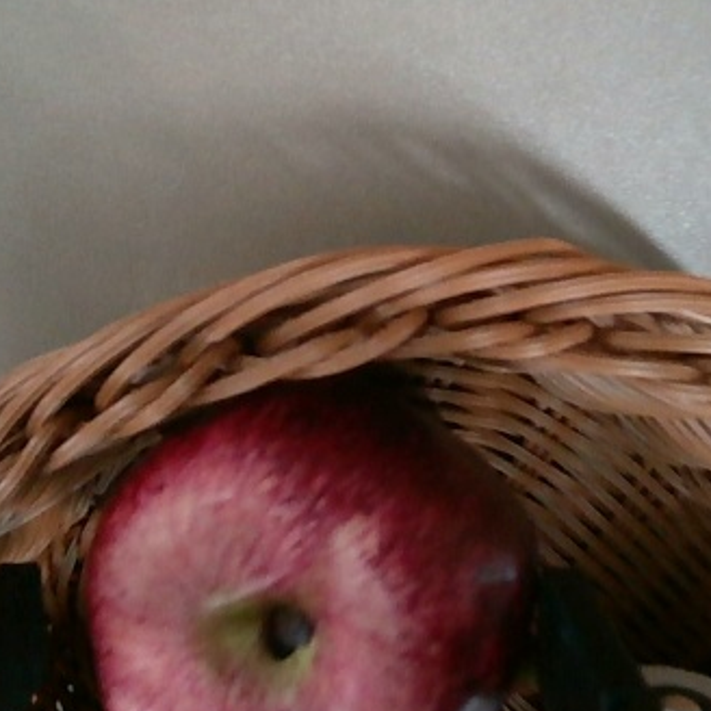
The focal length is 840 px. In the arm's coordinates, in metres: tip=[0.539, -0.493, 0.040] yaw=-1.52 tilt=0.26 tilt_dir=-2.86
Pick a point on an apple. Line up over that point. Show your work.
Apple: pixel (308, 590)
Where the gripper would land: (288, 481)
Error right in the image ≈ 0.004 m
Error up in the image ≈ 0.035 m, ignoring height (the point only appears below the landing spot because of the viewpoint)
Image right, in the arm's axes = (cos(yaw), sin(yaw)) = (cos(-1.52), sin(-1.52)) = (0.051, -0.999)
Image up, in the arm's axes = (-sin(yaw), cos(yaw)) = (0.999, 0.051)
Move = error right * image right + error up * image up = 0.004 * (0.051, -0.999) + 0.035 * (0.999, 0.051) = (0.035, -0.002) m
New position = tip + move = (0.539, -0.493) + (0.035, -0.002) = (0.574, -0.495) m
Length of the move = sqrt(0.035^2 + (-0.002)^2) = 0.035 m
Lined up already (within 0.02 m)? 0.035 >= 0.02, so no
